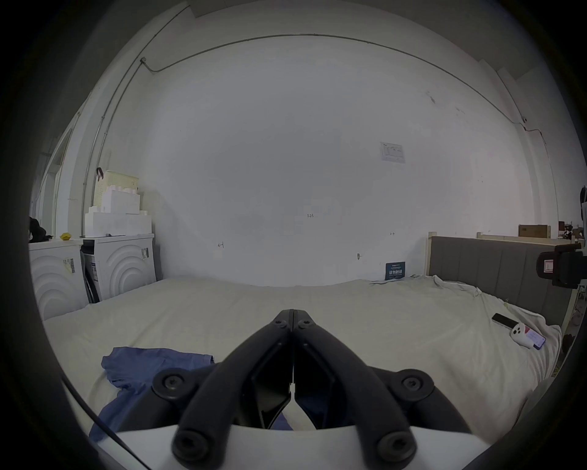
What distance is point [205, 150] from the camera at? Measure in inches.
The depth is 46.1 inches.

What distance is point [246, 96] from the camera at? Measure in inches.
The depth is 44.8 inches.

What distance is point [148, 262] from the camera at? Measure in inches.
The depth is 40.4 inches.

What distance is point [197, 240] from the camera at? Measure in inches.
The depth is 47.2 inches.

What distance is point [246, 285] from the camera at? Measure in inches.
The depth is 44.0 inches.

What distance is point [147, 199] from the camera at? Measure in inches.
The depth is 47.4 inches.

